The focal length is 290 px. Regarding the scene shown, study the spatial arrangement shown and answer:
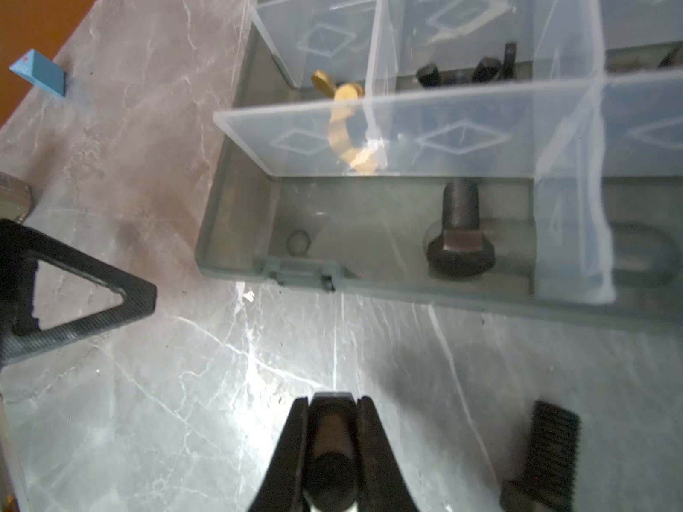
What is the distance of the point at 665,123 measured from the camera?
0.097 m

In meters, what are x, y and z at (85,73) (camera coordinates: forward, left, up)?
(0.292, 0.273, 0.182)

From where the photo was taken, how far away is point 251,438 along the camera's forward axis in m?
0.155

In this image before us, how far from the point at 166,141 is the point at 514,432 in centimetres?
28.7

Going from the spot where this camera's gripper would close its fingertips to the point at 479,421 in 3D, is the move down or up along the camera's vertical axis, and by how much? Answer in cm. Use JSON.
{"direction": "down", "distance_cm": 1.9}

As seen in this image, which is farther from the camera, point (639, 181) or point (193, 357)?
point (193, 357)

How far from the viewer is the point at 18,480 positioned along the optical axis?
0.197 metres

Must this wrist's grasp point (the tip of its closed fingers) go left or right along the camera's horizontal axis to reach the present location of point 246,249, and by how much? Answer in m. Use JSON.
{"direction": "left", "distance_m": 0.050}

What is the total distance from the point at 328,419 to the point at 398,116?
10.2cm

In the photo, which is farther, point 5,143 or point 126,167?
point 5,143

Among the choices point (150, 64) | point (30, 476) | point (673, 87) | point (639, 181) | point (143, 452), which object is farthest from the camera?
point (150, 64)

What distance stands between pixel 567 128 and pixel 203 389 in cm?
21.0

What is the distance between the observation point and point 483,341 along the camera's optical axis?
5.27 inches

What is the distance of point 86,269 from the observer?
0.458 feet

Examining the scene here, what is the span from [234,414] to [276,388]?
0.029 meters

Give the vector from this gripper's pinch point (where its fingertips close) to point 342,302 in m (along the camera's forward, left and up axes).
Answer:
(0.061, -0.004, 0.025)

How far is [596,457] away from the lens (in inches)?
4.52

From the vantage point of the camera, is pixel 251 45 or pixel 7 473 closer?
pixel 251 45

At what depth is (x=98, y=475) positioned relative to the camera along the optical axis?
0.178 metres

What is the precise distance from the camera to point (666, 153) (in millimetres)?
112

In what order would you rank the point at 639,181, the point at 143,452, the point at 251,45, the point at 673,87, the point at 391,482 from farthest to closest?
the point at 143,452
the point at 251,45
the point at 639,181
the point at 673,87
the point at 391,482

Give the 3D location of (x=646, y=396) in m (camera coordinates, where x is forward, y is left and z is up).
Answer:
(0.115, -0.116, -0.050)

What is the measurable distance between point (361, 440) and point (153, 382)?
0.170 m

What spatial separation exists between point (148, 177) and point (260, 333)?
6.28 inches

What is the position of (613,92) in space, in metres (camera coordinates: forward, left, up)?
(0.088, -0.082, 0.046)

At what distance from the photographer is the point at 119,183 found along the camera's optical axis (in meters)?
0.235

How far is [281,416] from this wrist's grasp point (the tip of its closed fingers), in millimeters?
71
